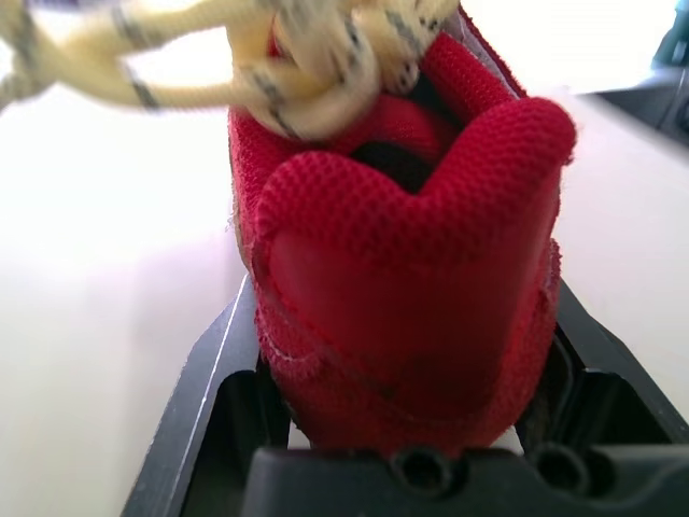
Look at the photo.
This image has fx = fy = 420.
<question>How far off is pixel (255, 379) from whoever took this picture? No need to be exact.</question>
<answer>It's roughly 0.07 m from the lens.</answer>
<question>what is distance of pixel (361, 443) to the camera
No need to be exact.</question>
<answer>It's roughly 0.06 m from the lens.</answer>
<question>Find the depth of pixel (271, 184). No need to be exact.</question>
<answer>Close to 0.05 m.</answer>
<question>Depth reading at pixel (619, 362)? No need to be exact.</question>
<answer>That's 0.06 m.</answer>
